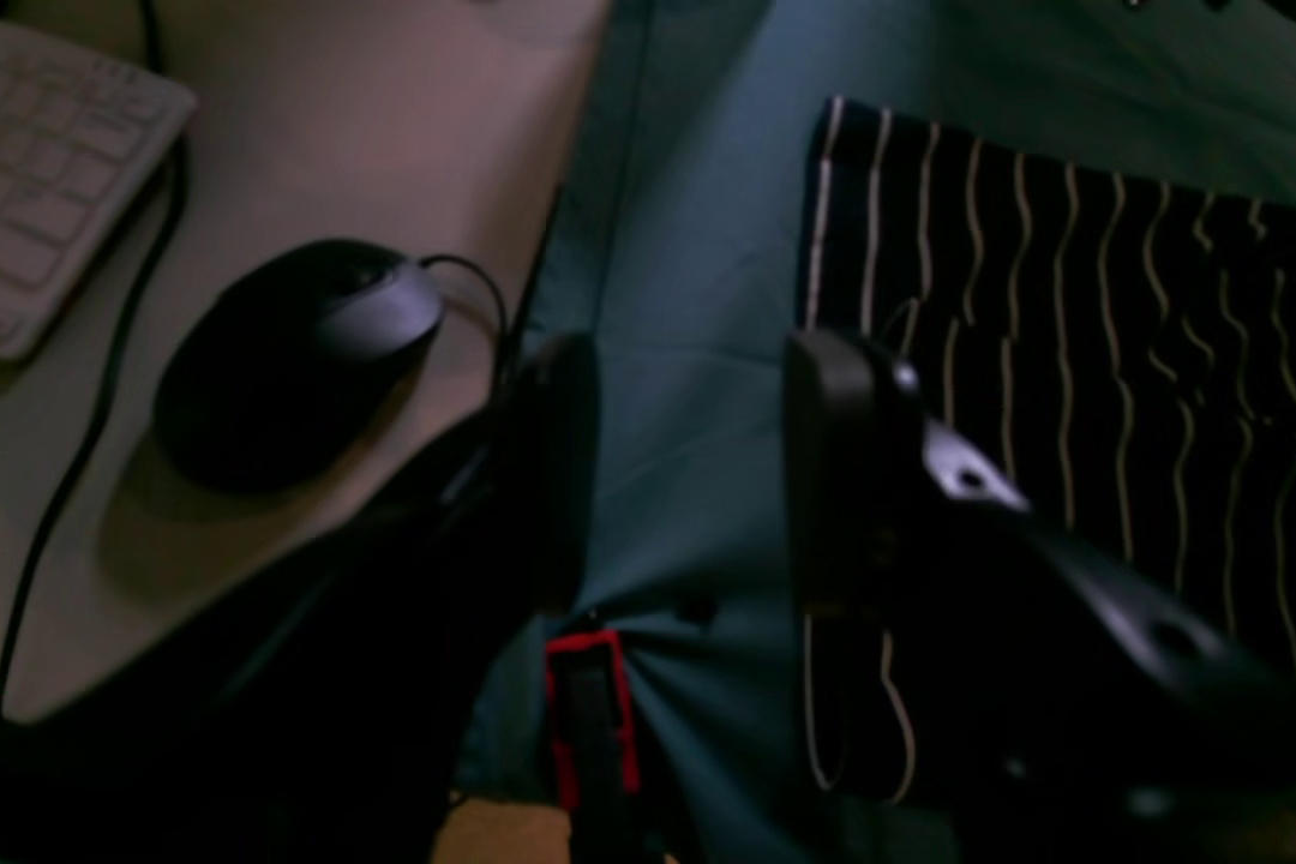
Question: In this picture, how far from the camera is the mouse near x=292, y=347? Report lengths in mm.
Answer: Roughly 218mm from the viewpoint.

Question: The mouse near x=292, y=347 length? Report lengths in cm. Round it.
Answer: It measures roughly 10cm.

